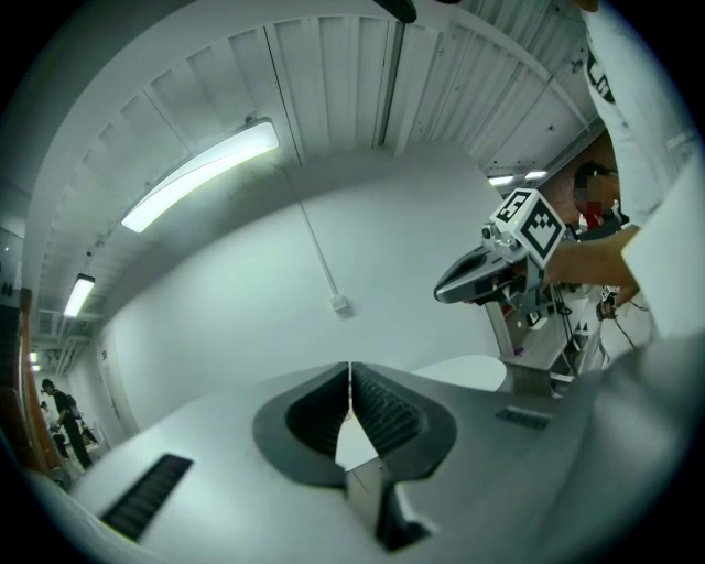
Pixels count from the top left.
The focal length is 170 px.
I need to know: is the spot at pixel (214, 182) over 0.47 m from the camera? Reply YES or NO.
YES
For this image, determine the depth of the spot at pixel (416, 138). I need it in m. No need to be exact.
Estimated at 1.41 m.
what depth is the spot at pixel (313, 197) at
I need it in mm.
I'd say 1226 mm.
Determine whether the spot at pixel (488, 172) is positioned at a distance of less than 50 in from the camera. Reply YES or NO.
NO
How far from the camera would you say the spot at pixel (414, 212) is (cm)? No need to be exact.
Somewhere near 123 cm.
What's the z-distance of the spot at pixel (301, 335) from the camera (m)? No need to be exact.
I'd say 1.01 m.
